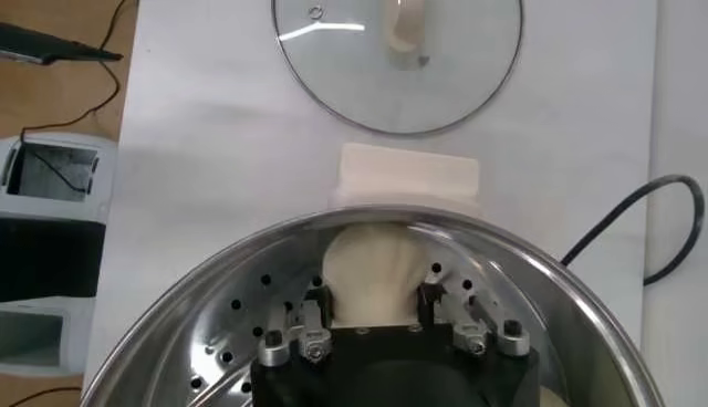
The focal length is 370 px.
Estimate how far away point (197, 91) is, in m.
0.386
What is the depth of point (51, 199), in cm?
83.7
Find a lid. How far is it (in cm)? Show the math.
Location: (402, 62)
Opposite edges: (291, 66), (511, 66)
Span in the image = 511 - 291 = 220 px
Physical span: about 23.9 cm
Distance from the camera = focal length * physical span / span in the image = 370 * 23.9 / 220 = 40.2 cm
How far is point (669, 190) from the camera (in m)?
0.398
